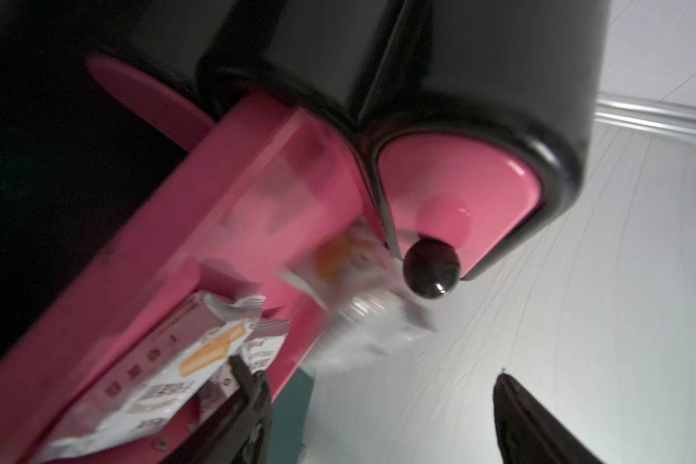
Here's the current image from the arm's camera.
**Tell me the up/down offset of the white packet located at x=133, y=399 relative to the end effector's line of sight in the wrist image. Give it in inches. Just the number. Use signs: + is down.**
0.4

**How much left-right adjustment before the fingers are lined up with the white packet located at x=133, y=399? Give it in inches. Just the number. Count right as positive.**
-3.7

